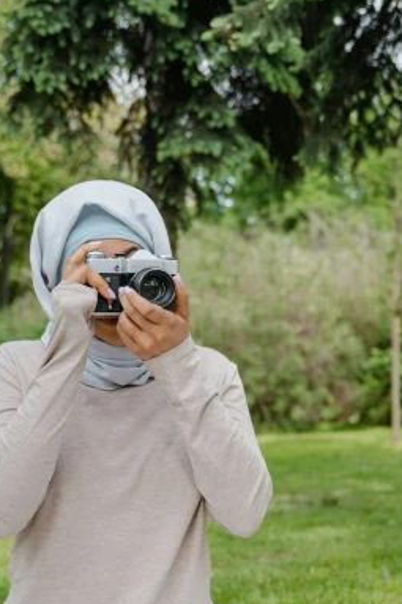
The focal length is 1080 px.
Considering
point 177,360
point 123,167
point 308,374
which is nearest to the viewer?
point 177,360

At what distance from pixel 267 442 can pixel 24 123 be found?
8970 millimetres

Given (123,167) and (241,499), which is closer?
(241,499)

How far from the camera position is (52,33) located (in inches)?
330

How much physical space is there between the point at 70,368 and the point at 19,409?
0.15 m

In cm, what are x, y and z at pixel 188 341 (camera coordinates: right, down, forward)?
(-3, 10, 268)

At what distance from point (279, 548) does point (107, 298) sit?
16.6 feet

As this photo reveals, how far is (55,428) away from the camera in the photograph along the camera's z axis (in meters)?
2.49

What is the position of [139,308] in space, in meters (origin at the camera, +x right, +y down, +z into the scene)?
(-0.15, 0.02, 2.58)

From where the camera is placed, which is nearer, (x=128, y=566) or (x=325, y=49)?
(x=128, y=566)

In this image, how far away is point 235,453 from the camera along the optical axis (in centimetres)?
259

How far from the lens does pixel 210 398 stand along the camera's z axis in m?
2.61

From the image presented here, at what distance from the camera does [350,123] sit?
7886 millimetres

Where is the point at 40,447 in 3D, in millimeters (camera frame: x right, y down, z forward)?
(-374, 337, 2490)

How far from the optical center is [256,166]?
33.4 ft

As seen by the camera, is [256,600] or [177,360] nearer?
[177,360]

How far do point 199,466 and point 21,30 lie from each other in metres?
6.51

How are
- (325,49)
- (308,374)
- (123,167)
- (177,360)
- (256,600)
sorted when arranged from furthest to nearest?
(308,374), (123,167), (325,49), (256,600), (177,360)

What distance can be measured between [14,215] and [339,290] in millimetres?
11440

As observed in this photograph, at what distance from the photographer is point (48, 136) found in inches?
361

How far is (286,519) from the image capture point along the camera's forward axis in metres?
8.67

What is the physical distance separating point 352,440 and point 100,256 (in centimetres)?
1477

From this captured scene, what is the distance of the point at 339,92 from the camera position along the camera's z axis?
732 cm
